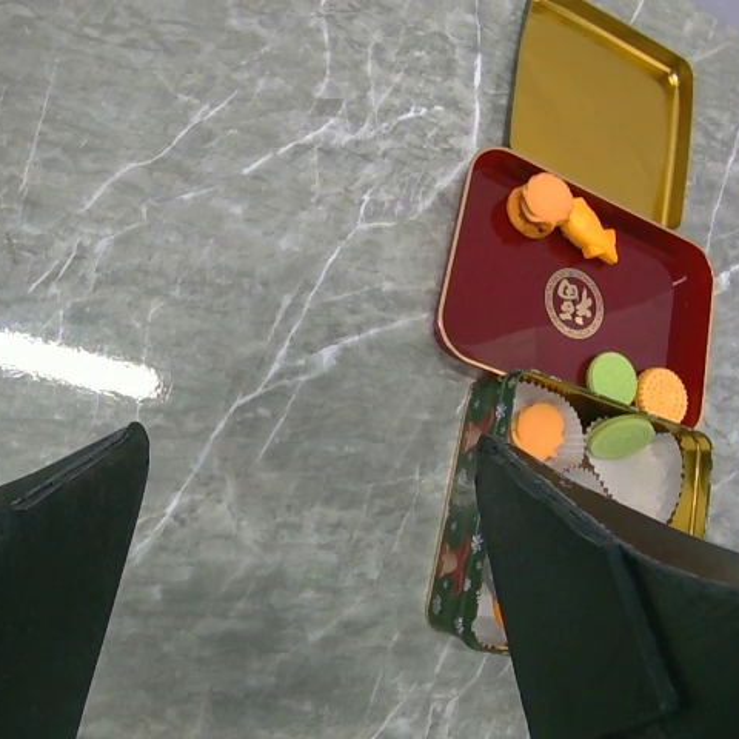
Prompt: left shift needed to align gripper with the red tray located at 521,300? Return a boolean.
Response: false

Prompt: Is the patterned green tin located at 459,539 on the left or right of the gripper as seen in the photo?
Response: right

Prompt: What lateral correction lines the TCP up with the green cookie located at 621,439, in inches? Just the number. Positive means right.
Response: 8.1

Prompt: how far is the hand from the orange cookie located at 539,430 at the finger tips
(Unit: inches) Just the number.
Response: 11.8

Prompt: Work out how far the green cookie located at 621,439 is from the camera's viewpoint. (Unit: inches) Just the number.
Response: 16.6

Prompt: Moving forward 3.9 in along where it's aimed, does the hand stay short of the patterned green tin? Return a boolean.
Response: false

